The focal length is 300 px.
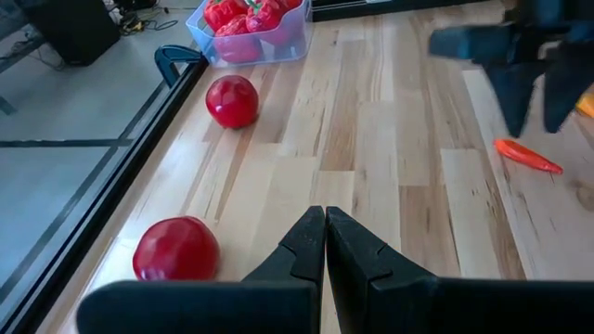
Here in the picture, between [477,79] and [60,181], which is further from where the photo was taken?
[60,181]

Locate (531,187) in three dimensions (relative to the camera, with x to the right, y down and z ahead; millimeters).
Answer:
(209, 16, 268)

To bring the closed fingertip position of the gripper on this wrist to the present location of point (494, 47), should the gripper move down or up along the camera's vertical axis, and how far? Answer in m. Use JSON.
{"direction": "up", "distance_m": 0.106}

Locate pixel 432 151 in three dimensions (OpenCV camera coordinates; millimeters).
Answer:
(141, -19, 316)

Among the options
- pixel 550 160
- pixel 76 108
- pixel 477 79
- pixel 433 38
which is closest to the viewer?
pixel 433 38

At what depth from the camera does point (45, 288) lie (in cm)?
28.1

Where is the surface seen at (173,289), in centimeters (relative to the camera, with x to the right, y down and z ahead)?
(-1.5, 1.4, 3.5)

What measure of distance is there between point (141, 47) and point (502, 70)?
341.3cm

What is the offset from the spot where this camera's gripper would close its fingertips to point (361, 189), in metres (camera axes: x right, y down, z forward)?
(0.053, 0.001, 0.193)

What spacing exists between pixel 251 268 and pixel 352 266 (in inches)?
8.57

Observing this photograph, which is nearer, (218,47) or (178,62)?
(218,47)

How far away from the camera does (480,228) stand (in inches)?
9.93

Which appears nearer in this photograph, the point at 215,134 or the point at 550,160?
the point at 550,160

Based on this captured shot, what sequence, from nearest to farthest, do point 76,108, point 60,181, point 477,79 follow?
point 477,79, point 60,181, point 76,108

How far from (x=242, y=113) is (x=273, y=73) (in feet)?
0.445

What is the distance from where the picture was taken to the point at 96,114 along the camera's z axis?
7.399 feet

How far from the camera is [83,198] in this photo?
166.2 cm

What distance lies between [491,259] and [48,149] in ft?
8.624

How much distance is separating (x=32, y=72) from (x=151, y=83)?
1.661 metres

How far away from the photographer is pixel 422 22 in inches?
19.58

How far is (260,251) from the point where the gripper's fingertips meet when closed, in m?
0.185

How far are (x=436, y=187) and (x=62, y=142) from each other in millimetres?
2548

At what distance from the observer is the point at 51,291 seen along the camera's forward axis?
11.22 inches

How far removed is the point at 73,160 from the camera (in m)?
1.917

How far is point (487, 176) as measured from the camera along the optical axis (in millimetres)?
284

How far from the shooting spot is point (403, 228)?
26.7 cm

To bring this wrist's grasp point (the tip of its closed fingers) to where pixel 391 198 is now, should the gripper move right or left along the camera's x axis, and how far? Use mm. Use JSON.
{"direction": "right", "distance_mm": 79}
